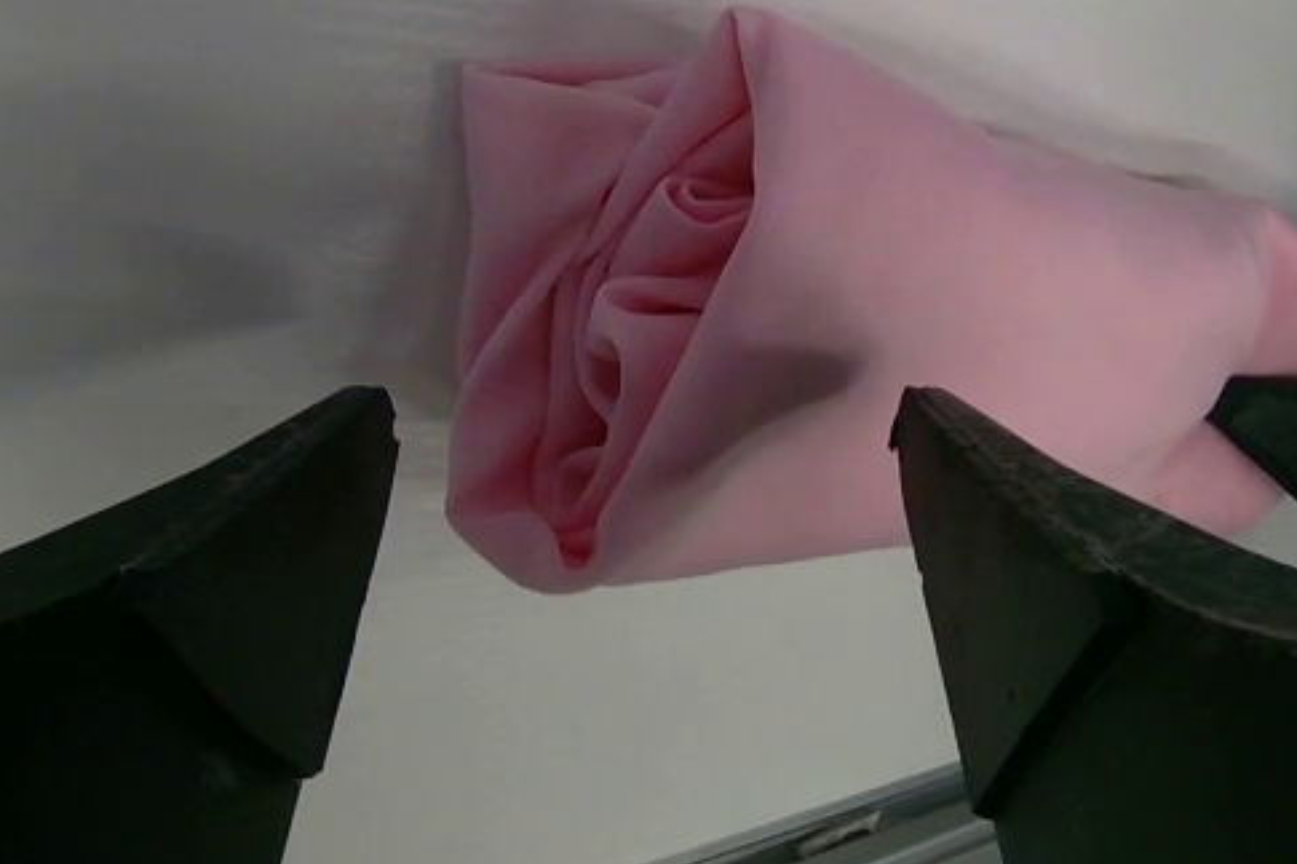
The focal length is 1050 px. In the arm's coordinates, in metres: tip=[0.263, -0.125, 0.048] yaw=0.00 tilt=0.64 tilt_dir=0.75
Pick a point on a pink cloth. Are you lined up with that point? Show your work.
Pink cloth: at (739, 242)
Where the gripper would land if lowered straight down: (643, 404)
Error right in the picture ≈ 0.013 m
Error up in the picture ≈ 0.023 m
Picture right, in the arm's axes = (cos(yaw), sin(yaw)) = (cos(0.00), sin(0.00)) = (1.000, 0.000)
Picture up, in the arm's axes = (-sin(yaw), cos(yaw)) = (0.000, 1.000)
Move = error right × picture right + error up × picture up = 0.013 × (1.000, 0.000) + 0.023 × (0.000, 1.000) = (0.013, 0.023) m
Target = tip + move = (0.263, -0.125) + (0.013, 0.023) = (0.276, -0.102) m
Length of the move = √(0.013² + 0.023²) = 0.026 m
Lined up (within 0.02 m)? 0.026 ≥ 0.02, so no
